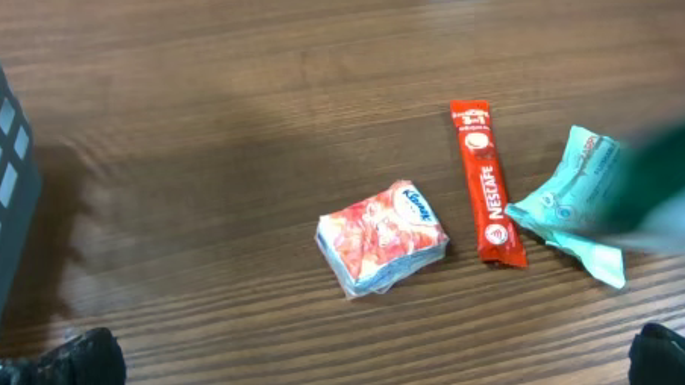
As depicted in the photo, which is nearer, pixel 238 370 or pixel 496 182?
pixel 238 370

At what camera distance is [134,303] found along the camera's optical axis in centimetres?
31.1

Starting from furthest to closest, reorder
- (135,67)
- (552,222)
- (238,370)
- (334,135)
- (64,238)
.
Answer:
(135,67), (334,135), (64,238), (552,222), (238,370)

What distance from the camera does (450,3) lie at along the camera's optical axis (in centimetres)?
50.0

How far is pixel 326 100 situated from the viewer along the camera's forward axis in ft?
1.362

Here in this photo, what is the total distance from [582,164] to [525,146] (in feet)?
0.199

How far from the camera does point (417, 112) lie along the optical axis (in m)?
0.408

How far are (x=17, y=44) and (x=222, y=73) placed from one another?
188mm

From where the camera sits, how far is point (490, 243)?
1.040 feet

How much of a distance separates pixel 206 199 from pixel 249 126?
7.3cm

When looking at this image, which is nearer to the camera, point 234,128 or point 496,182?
point 496,182

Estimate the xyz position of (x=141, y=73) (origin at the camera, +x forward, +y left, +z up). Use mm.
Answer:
(433, 172, 102)

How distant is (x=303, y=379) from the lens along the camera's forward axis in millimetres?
284

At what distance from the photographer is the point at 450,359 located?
289 mm

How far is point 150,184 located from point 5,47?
0.219 metres

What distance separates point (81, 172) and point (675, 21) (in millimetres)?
581

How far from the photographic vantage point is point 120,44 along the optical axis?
0.454 metres

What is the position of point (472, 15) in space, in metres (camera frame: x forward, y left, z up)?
(0.489, -0.133, 0.180)

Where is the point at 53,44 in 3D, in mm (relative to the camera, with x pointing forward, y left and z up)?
(453, 257, 132)

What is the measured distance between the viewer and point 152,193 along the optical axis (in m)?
0.359

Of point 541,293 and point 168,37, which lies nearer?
point 541,293

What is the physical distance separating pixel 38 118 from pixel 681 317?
1.600 feet

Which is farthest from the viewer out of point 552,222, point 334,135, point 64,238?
point 334,135
